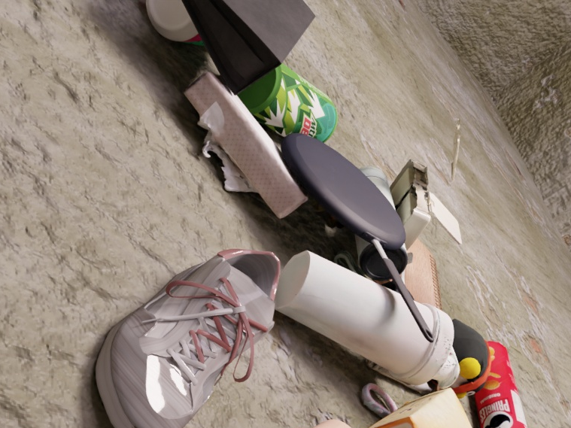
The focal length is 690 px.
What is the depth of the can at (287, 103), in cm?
95.8
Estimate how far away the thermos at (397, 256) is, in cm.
100.1
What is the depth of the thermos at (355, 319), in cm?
77.3
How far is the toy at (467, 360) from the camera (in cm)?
98.3
